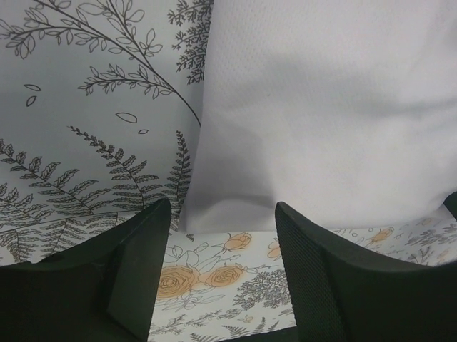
lateral move to align with the white cloth at column 329, row 119	right by 2 inches
range to the white cloth at column 329, row 119	5 inches
